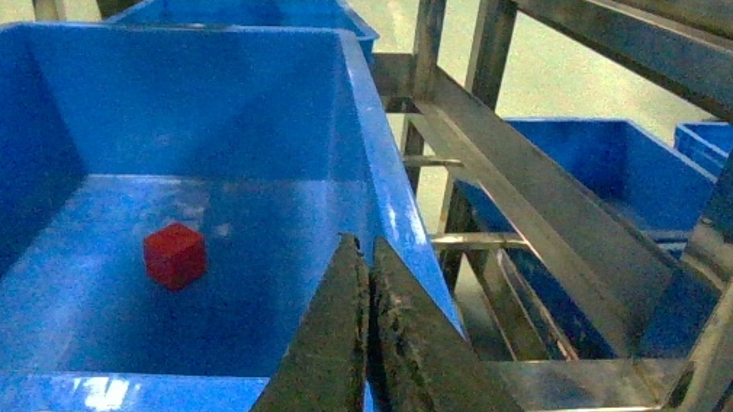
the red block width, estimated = 4.9 cm
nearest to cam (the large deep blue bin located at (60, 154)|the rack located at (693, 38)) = the rack
